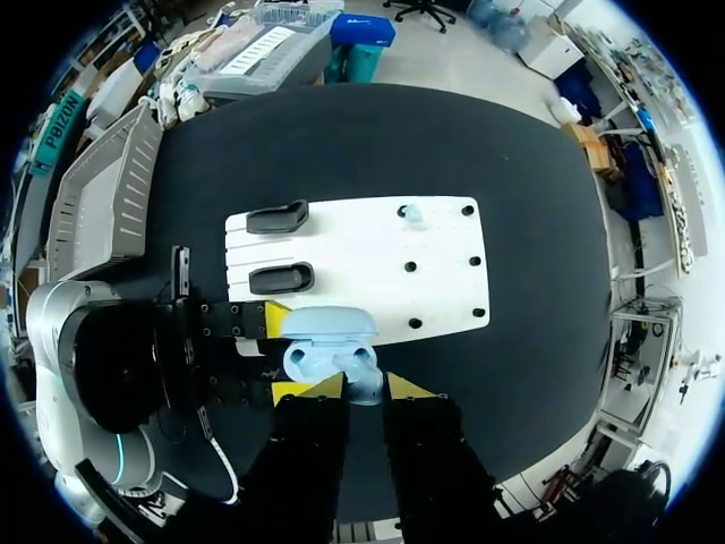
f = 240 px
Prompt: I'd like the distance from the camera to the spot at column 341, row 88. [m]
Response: approx. 0.252 m

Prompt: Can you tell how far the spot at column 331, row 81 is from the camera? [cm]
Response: approx. 92.4 cm

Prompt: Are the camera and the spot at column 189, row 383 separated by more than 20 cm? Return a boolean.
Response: false

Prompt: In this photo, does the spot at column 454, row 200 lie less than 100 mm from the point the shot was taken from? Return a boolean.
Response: false

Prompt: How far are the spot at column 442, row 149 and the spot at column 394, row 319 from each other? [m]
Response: approx. 0.225 m

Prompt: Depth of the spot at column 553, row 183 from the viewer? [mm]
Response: approx. 290 mm

